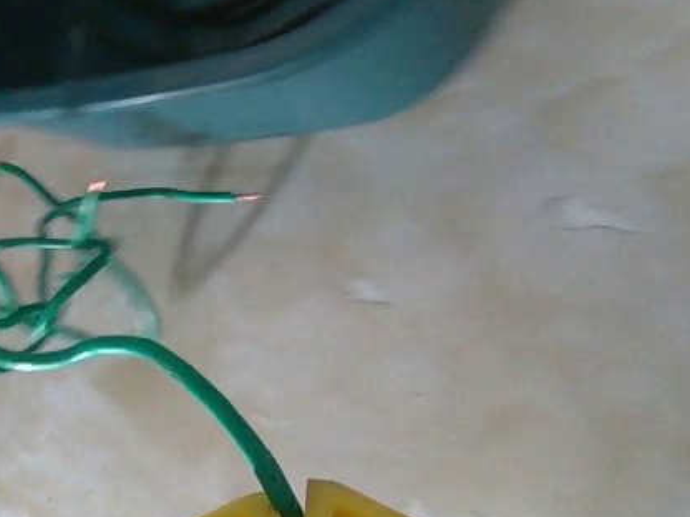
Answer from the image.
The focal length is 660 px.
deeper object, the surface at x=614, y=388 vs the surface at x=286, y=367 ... the surface at x=286, y=367
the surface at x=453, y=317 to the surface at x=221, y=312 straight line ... 6.5 centimeters
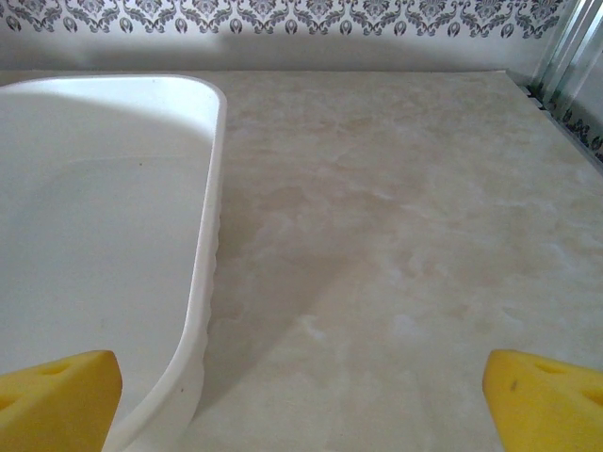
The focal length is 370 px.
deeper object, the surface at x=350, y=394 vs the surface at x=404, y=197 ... the surface at x=404, y=197
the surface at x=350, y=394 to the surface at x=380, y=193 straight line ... 14.8 centimeters
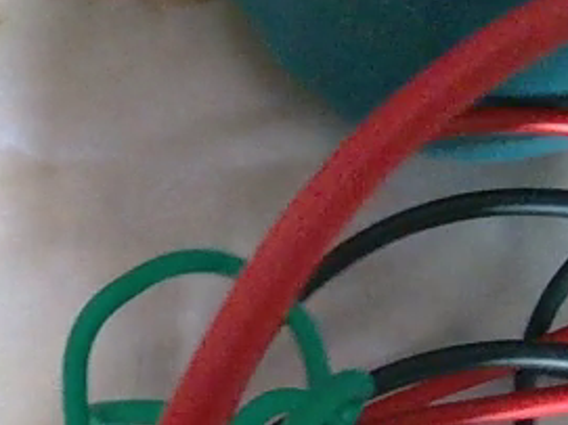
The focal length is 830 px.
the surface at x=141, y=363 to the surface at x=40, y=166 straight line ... 3.3 centimeters
